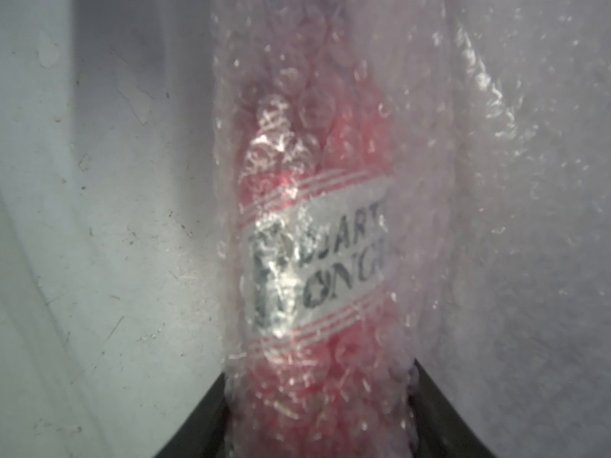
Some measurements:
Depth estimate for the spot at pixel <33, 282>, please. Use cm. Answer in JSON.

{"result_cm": 13.1}

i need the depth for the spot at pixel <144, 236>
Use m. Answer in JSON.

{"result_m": 0.127}

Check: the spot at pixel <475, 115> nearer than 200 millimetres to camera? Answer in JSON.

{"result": true}

